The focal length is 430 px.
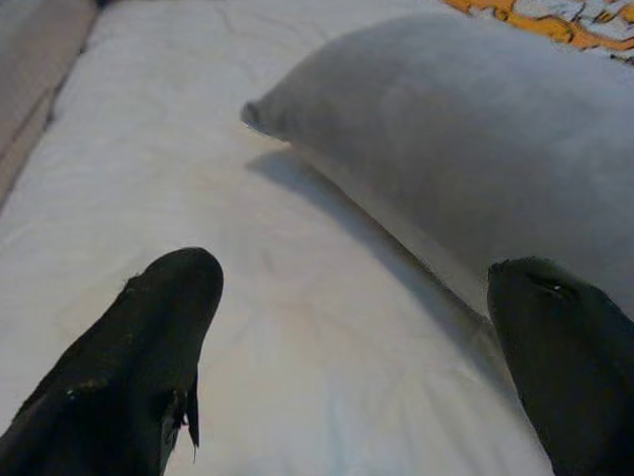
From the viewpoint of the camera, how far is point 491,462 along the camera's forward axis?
246mm

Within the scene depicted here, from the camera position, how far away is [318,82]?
343mm

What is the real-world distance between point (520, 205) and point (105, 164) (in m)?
0.416

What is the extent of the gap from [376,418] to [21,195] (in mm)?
400

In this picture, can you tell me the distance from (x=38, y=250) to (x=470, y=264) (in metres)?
0.352

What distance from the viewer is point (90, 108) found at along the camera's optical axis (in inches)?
21.91

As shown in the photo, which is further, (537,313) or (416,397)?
(416,397)

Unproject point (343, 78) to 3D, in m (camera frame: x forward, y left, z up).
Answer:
(0.328, -0.021, 0.122)

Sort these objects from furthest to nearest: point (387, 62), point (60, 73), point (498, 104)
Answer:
point (60, 73) → point (387, 62) → point (498, 104)

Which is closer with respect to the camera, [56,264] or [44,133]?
[56,264]

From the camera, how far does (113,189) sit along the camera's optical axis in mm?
430

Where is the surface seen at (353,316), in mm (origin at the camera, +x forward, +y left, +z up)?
(316, -27, -58)

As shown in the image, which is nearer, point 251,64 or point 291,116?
point 291,116

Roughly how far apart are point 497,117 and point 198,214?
268 mm

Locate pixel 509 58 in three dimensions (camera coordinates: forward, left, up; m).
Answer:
(0.273, -0.124, 0.115)

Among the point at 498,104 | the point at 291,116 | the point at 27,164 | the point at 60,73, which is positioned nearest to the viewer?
the point at 498,104

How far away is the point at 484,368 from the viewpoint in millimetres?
285

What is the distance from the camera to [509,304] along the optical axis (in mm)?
91

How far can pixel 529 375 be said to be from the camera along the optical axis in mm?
84

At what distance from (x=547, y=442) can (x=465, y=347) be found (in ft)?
0.756

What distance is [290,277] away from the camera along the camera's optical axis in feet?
1.127

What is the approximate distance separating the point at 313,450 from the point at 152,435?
20.5 cm

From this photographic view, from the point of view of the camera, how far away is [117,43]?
72.3 centimetres
